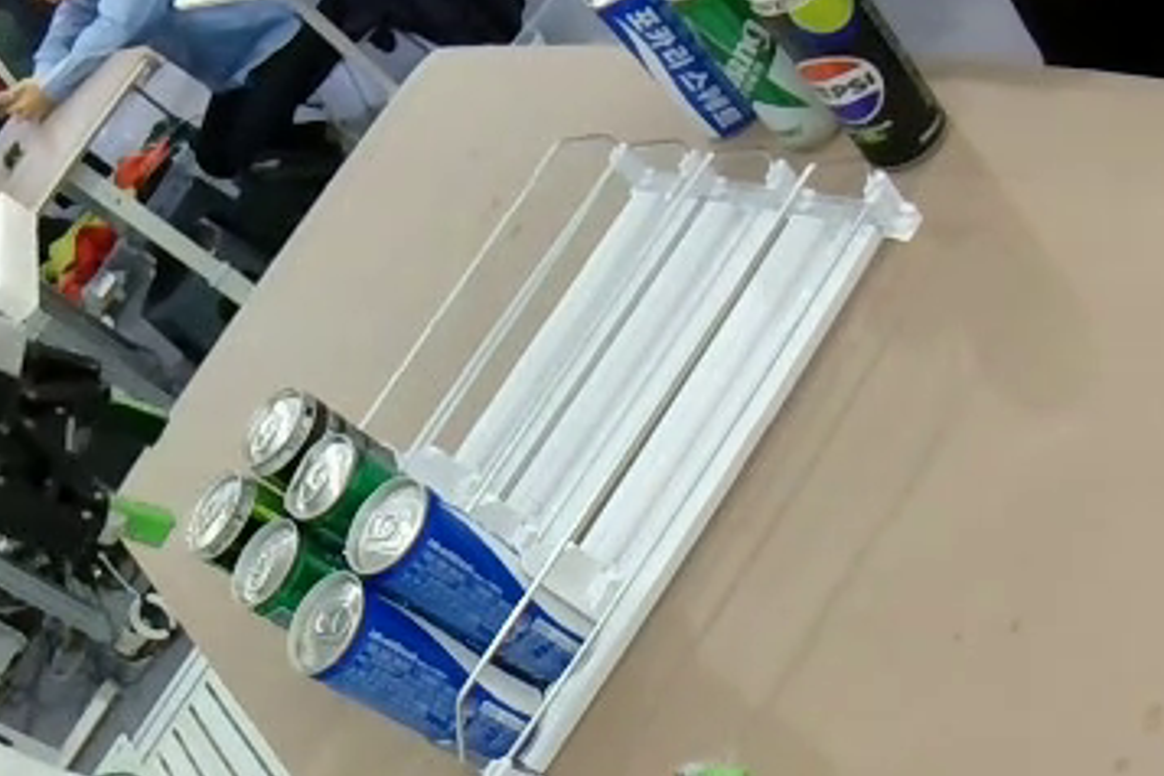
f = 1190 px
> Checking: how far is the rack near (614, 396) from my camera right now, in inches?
Roughly 27.3 inches.
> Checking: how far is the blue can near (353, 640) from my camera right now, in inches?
Roughly 20.8 inches.
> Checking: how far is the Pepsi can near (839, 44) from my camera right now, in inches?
Roughly 22.0 inches.
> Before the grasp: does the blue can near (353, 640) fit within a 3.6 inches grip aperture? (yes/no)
yes
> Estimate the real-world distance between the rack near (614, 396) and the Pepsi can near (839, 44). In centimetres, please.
I'd say 24.4 centimetres.
